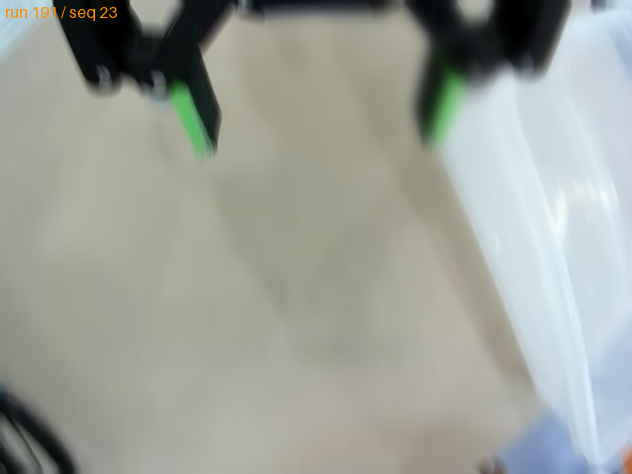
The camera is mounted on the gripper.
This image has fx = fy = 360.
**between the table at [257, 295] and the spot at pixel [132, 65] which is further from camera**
table at [257, 295]

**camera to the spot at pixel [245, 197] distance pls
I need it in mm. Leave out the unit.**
238

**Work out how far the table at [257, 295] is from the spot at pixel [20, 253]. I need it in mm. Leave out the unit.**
205

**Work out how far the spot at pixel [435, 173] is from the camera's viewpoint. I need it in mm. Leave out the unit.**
251

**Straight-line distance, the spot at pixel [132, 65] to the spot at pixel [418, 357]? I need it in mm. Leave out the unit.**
268

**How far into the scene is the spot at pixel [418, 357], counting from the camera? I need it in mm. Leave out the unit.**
265

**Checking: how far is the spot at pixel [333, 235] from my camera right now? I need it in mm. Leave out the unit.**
247

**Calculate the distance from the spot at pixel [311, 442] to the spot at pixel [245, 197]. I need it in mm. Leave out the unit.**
206

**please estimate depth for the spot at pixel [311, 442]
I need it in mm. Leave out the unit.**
263

